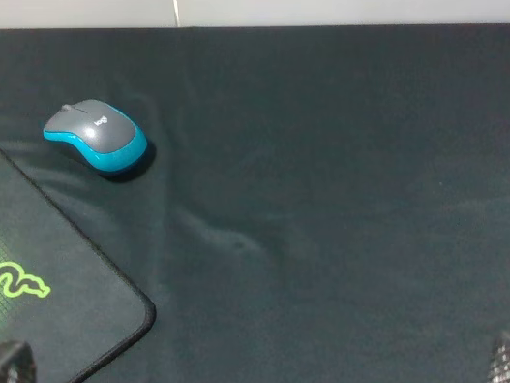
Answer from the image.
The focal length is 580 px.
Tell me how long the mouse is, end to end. 8.1cm.
